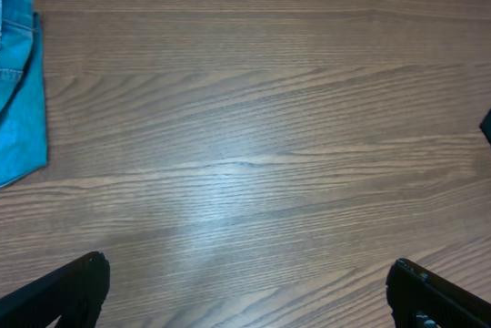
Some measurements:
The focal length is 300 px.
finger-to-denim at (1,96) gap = 0.337 meters
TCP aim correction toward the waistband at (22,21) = Left 0.237 meters; up 0.072 meters
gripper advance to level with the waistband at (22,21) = 0.267 meters
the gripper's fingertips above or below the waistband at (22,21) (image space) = Below
